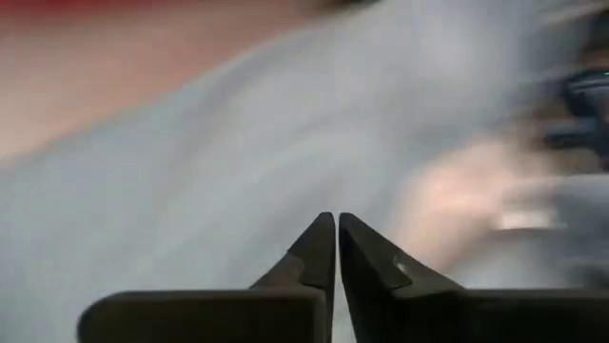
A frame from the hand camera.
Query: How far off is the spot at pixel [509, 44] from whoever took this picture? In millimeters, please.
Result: 455 mm
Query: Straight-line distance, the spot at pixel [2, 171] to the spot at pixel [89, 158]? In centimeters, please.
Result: 4 cm
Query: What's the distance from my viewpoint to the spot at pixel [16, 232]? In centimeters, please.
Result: 17 cm
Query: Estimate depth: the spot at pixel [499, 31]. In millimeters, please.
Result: 450 mm
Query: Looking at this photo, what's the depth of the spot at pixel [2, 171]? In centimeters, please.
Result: 17 cm
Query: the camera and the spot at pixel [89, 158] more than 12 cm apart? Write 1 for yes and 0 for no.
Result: 1
